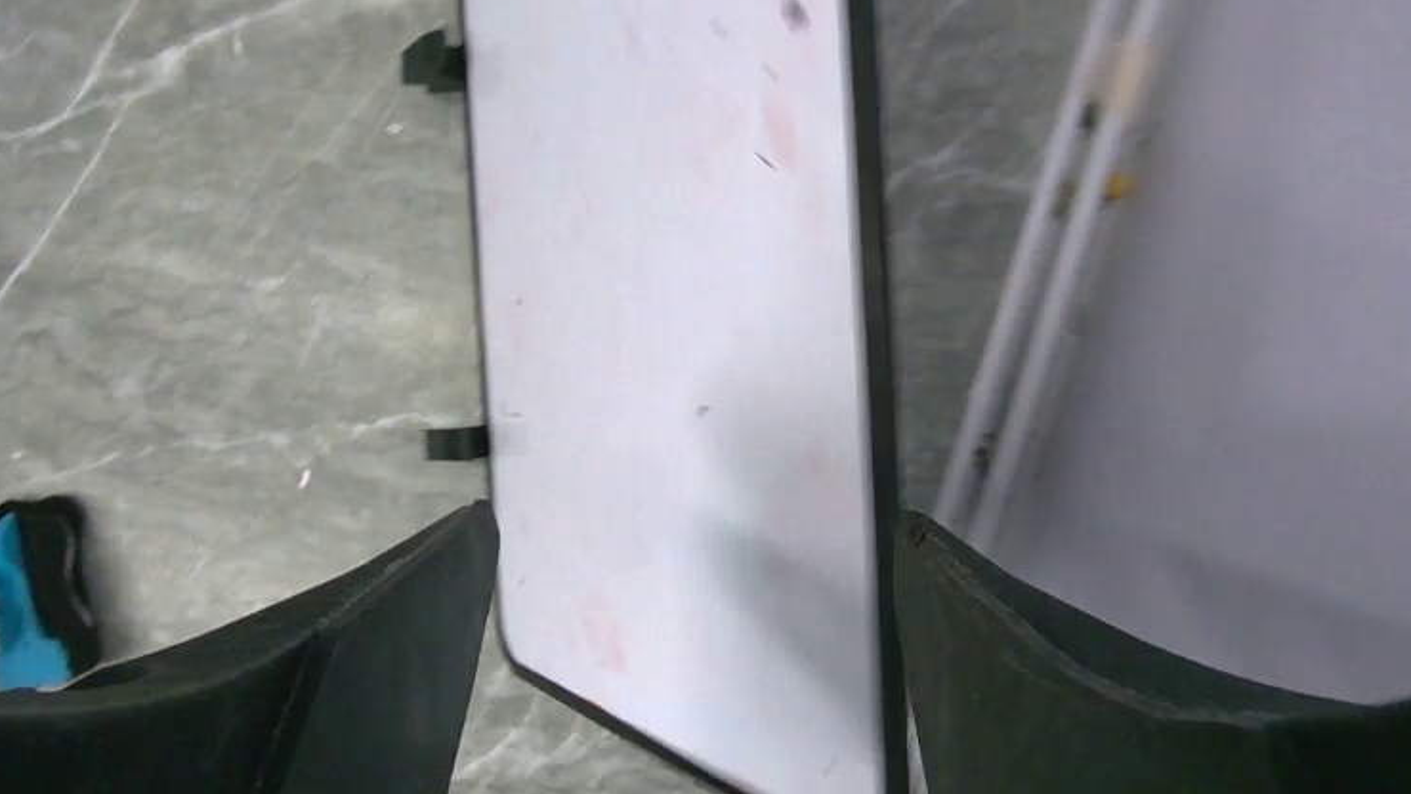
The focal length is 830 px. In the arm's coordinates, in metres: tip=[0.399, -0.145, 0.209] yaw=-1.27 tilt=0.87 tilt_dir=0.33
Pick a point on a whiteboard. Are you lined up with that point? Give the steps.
Whiteboard: pixel (676, 168)
Spot straight below the gripper: (711, 495)
Offset right in the picture ~ -0.010 m
Offset up in the picture ~ 0.087 m
Picture right, in the arm's axes = (cos(yaw), sin(yaw)) = (cos(-1.27), sin(-1.27)) = (0.296, -0.955)
Picture up, in the arm's axes = (-sin(yaw), cos(yaw)) = (0.955, 0.296)
Move = offset right * picture right + offset up * picture up = -0.010 * (0.296, -0.955) + 0.087 * (0.955, 0.296) = (0.080, 0.035) m
New position = tip + move = (0.399, -0.145) + (0.080, 0.035) = (0.479, -0.110) m
Distance to move = sqrt(0.080**2 + 0.035**2) = 0.087 m
Lined up (within 0.02 m)? 0.087 >= 0.02, so no
